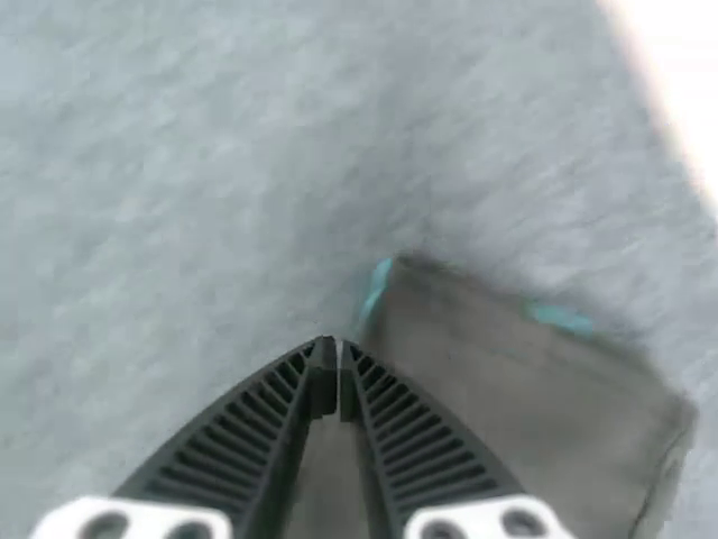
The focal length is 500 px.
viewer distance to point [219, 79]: 24.0 centimeters
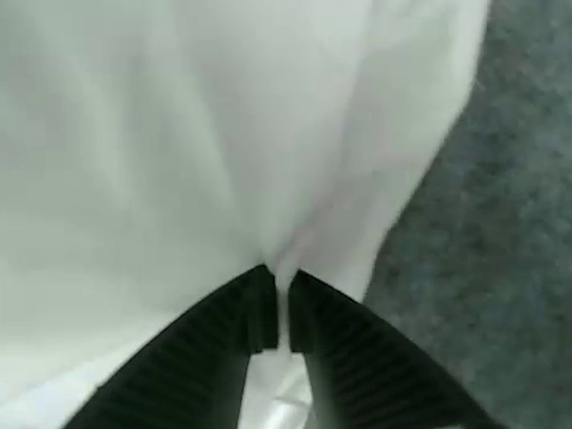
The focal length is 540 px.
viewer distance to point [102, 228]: 14.8 centimeters
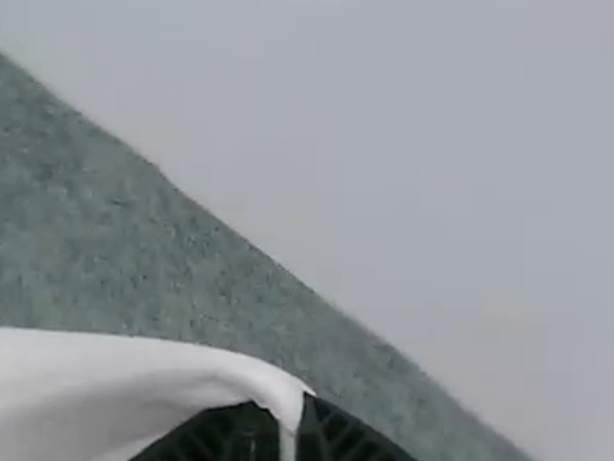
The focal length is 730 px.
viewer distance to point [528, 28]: 33.1 centimeters
